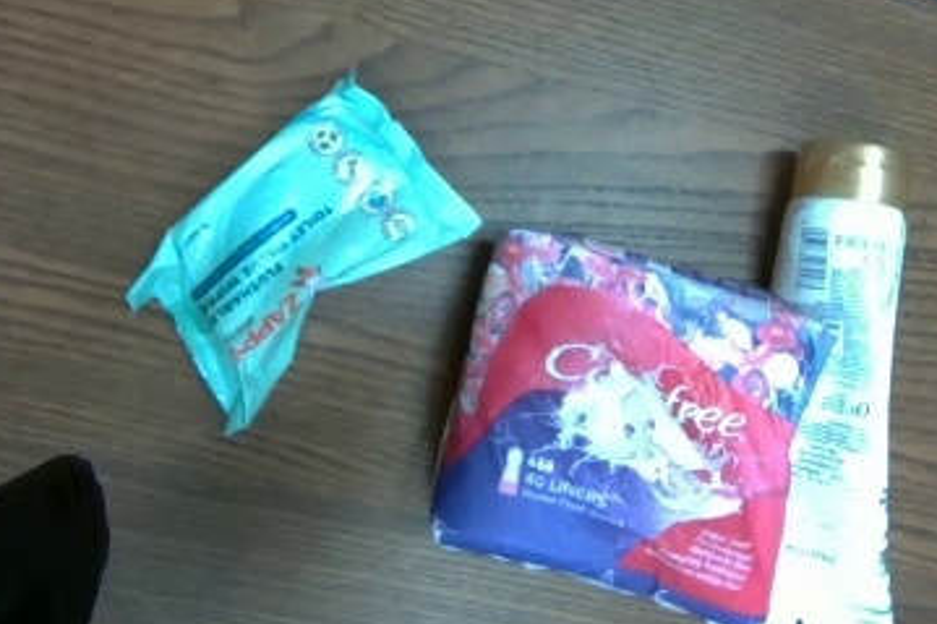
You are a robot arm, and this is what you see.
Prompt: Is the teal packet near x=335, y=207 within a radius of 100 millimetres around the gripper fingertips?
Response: no

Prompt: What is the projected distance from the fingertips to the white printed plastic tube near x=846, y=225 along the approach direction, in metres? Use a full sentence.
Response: Depth-wise, along the approach, the white printed plastic tube near x=846, y=225 lies in front of the fingers by 0.232 metres.

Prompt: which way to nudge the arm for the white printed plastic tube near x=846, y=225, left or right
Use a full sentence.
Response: With respect to the fingers, the white printed plastic tube near x=846, y=225 is located on the right.

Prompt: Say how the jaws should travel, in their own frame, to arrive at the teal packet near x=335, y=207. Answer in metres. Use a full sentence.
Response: The TCP reaches the teal packet near x=335, y=207 after a tool-frame translation of 0.076 metres left, 0.072 metres down and 0.225 metres forward.

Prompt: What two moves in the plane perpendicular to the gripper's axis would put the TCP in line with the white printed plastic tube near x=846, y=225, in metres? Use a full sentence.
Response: To center the white printed plastic tube near x=846, y=225 on the tool axis, the gripper moves 0.127 metres right and 0.083 metres down.

